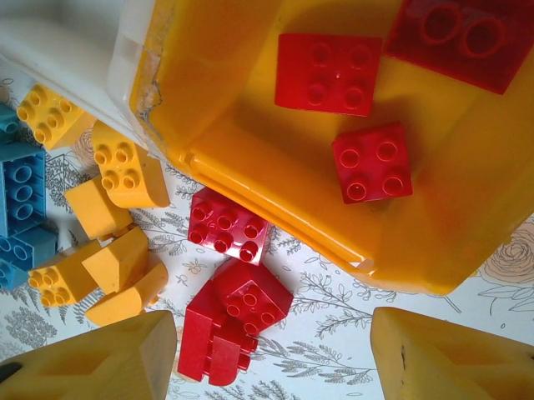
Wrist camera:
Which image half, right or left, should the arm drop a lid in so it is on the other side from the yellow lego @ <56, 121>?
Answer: Right
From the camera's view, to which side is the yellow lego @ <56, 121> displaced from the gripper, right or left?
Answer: Left
